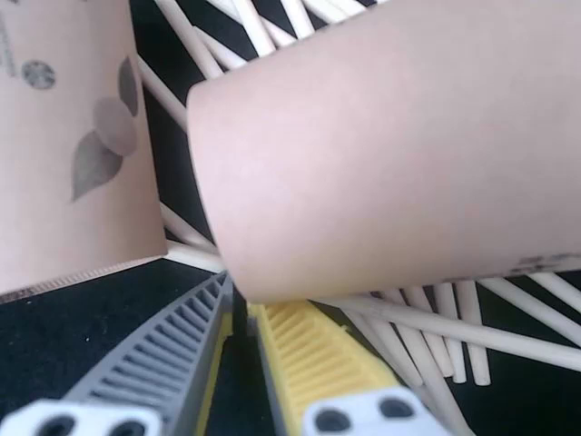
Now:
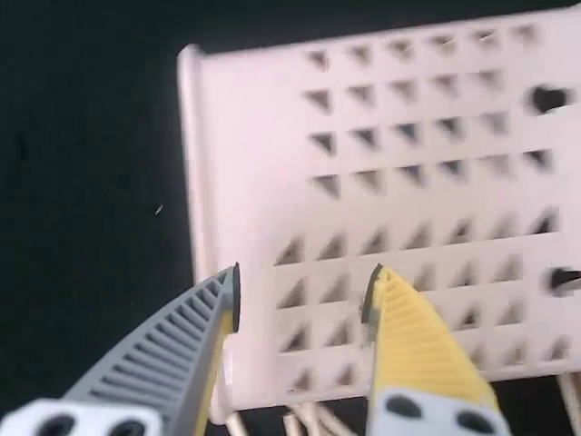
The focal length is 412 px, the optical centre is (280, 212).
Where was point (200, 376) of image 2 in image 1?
on the gripper
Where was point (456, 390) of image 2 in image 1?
on the gripper
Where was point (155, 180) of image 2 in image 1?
out of view
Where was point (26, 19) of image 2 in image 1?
out of view
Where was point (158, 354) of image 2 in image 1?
on the gripper
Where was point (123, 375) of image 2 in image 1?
on the gripper
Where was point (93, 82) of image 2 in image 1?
out of view
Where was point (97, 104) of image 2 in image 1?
out of view
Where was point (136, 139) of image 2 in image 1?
out of view
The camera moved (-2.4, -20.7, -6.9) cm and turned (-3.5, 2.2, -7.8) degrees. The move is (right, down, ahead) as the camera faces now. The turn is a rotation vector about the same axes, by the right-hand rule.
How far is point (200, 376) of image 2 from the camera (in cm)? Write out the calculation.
Match in image 1: it moves with the camera, so can't triangulate
Depth ≈ 9.1 cm
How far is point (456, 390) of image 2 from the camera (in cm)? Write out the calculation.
Match in image 1: it moves with the camera, so can't triangulate
Depth ≈ 8.0 cm
